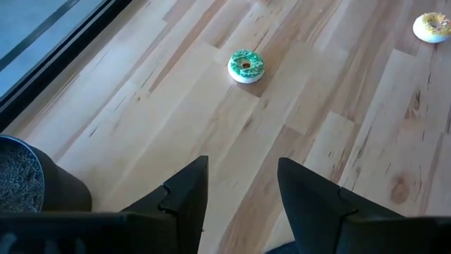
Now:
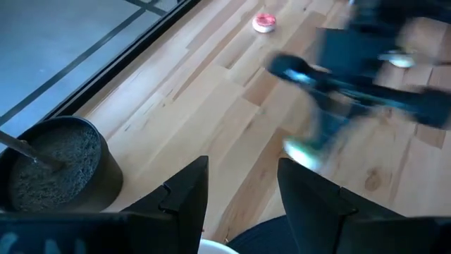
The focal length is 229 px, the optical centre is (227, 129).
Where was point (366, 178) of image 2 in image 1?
[391, 188]
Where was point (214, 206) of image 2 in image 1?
[209, 231]
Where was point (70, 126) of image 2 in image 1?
[1, 146]
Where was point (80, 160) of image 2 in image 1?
[19, 198]
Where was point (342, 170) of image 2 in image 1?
[362, 178]
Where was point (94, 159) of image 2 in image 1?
[40, 195]
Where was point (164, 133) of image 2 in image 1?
[141, 137]
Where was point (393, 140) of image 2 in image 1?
[422, 138]
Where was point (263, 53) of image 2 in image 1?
[262, 26]
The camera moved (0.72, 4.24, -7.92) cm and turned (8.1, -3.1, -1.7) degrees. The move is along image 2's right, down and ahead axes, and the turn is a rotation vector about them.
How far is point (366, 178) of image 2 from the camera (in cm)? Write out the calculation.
Same point in image 1: (391, 188)
Lens distortion: small
Corrected for the turn = (391, 188) rotated by (-8.1, 3.1, 1.7) degrees = (417, 233)
Disparity in y = 233 − 178 = 55 px
Pixels from centre = 233 − 129 = 104 px
Depth = (focal length × move down − pixels from centre × move ahead) / disparity = (229 × 4.24 − 104 × (-7.92)) / 55 = (970.96 − (-823.68)) / 55 = 1794.64 / 55 = 32.6 cm
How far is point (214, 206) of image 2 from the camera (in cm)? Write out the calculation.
Same point in image 1: (209, 231)
Lens distortion: small
Corrected for the turn = (209, 231) rotated by (-8.1, 3.1, 1.7) degrees = (217, 272)
Disparity in y = 272 − 206 = 66 px
Pixels from centre = 272 − 129 = 143 px
Depth = (focal length × move down − pixels from centre × move ahead) / disparity = (229 × 4.24 − 143 × (-7.92)) / 66 = (970.96 − (-1132.56)) / 66 = 2103.52 / 66 = 31.9 cm
